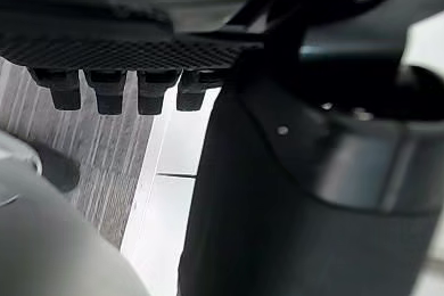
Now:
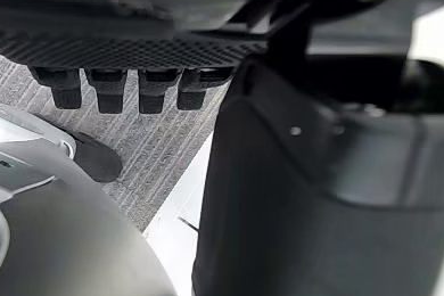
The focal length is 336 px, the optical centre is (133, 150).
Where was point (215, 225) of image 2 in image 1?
on the gripper
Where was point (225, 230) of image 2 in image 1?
on the gripper
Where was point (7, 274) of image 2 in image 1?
on the gripper
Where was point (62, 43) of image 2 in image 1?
on the gripper
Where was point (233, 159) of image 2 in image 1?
on the gripper
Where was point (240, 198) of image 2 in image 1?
on the gripper
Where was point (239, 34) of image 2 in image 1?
on the gripper
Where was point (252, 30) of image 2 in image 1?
on the gripper
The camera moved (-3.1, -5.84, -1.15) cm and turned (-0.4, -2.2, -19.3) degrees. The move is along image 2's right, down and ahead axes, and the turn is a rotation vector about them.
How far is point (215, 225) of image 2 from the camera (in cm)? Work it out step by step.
Match in image 1: it moves with the camera, so can't triangulate
Depth by eye ~ 6.7 cm
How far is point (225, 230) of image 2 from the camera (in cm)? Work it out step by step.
Match in image 1: it moves with the camera, so can't triangulate
Depth by eye ~ 6.3 cm
